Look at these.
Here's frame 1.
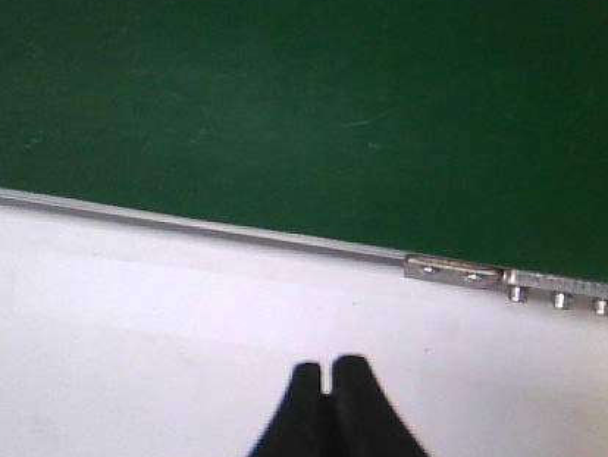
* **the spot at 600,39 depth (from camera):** 24.5 centimetres.
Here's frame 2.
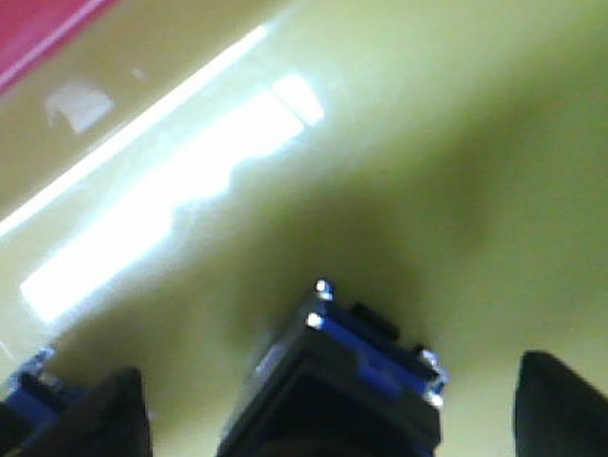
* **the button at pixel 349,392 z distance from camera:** 12.0 centimetres.
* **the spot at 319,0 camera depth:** 13.7 centimetres.
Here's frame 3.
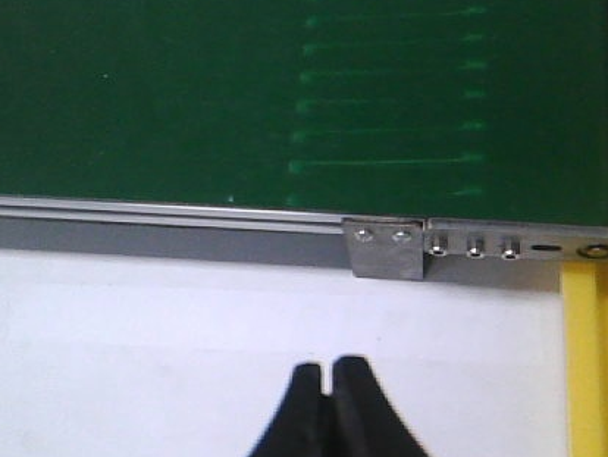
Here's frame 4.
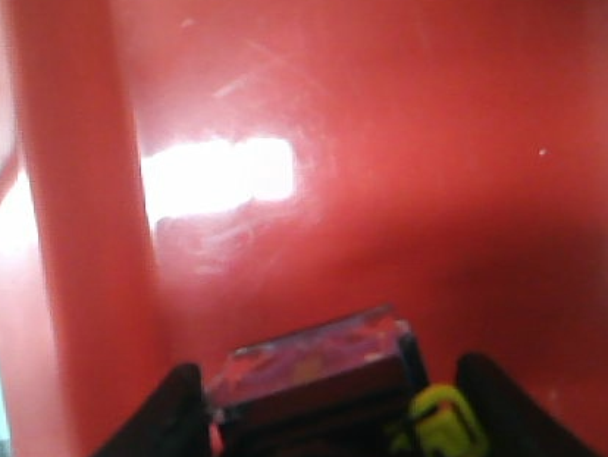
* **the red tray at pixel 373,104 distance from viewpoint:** 15.7 centimetres.
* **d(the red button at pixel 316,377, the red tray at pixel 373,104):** 7.4 centimetres.
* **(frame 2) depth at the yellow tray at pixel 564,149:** 14.0 centimetres.
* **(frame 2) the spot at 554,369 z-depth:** 10.6 centimetres.
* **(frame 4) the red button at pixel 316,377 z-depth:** 10.2 centimetres.
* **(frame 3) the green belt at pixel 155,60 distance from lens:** 33.5 centimetres.
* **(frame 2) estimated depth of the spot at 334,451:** 11.4 centimetres.
